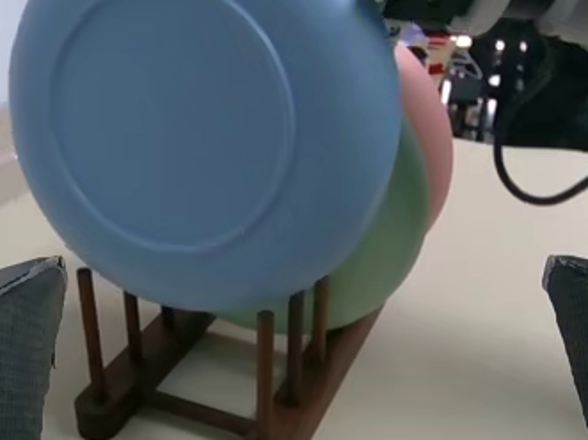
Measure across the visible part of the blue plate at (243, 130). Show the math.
Real size ~ 16.3 cm
Opposite edges: (24, 17), (379, 201)
Size in pixels = sqrt((379 - 24)**2 + (201 - 17)**2) = 400 px
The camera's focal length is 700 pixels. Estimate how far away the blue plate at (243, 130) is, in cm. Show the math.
Distance = focal length * real size / size in pixels = 700 * 16.3 / 400 = 28.5 cm
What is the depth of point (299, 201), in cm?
26.7
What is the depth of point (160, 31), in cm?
26.4
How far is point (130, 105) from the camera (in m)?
0.277
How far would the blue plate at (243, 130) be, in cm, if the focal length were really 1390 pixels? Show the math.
Distance = focal length * real size / size in pixels = 1390 * 16.3 / 400 = 56.6 cm
